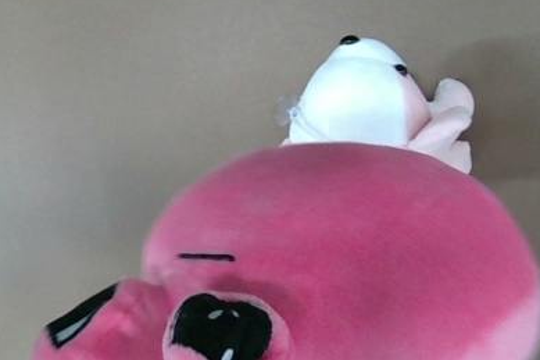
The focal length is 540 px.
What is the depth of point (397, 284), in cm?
17.4
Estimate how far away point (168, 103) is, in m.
0.69
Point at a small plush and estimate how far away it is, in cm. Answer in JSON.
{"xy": [361, 97], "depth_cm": 37.3}
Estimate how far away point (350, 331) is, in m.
0.17
